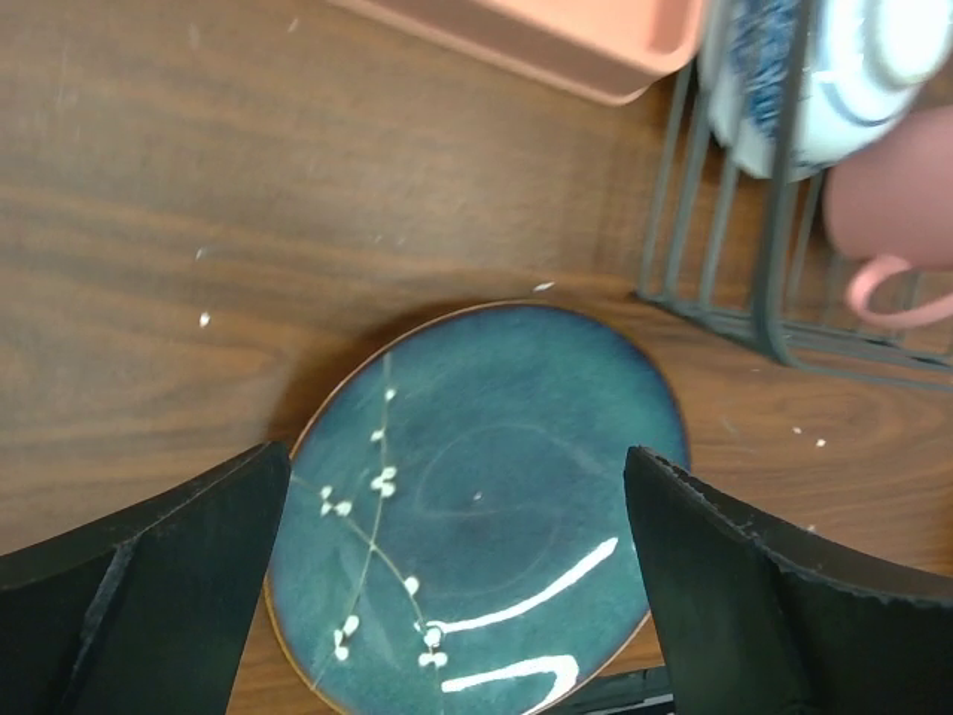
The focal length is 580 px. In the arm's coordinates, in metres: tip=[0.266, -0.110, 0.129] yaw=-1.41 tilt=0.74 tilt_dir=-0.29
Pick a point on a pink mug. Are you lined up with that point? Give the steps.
Pink mug: pixel (894, 210)
Spot straight below the gripper: (378, 383)
Error right in the picture: about 0.252 m
Error up in the picture: about 0.074 m
Picture right, in the arm's axes = (cos(yaw), sin(yaw)) = (cos(-1.41), sin(-1.41)) = (0.160, -0.987)
Picture up, in the arm's axes = (-sin(yaw), cos(yaw)) = (0.987, 0.160)
Move = error right * picture right + error up * picture up = 0.252 * (0.160, -0.987) + 0.074 * (0.987, 0.160) = (0.113, -0.237) m
Goal = tip + move = (0.266, -0.110) + (0.113, -0.237) = (0.379, -0.347) m
Distance to move = sqrt(0.113^2 + (-0.237)^2) = 0.263 m
Lined up (within 0.02 m)? 0.263 >= 0.02, so no
